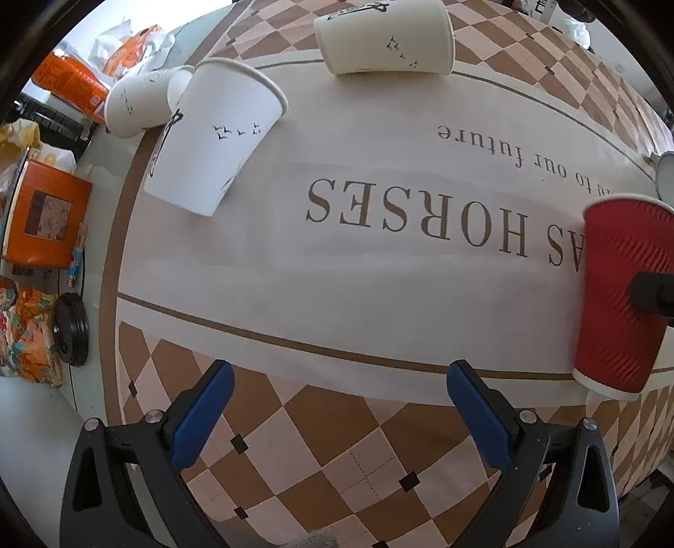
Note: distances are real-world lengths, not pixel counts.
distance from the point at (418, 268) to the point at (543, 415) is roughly 14.1 centimetres
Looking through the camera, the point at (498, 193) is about 13.5 centimetres away.
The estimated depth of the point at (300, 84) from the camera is 15.9 centimetres.
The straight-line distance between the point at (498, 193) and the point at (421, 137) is 6.1 centimetres.
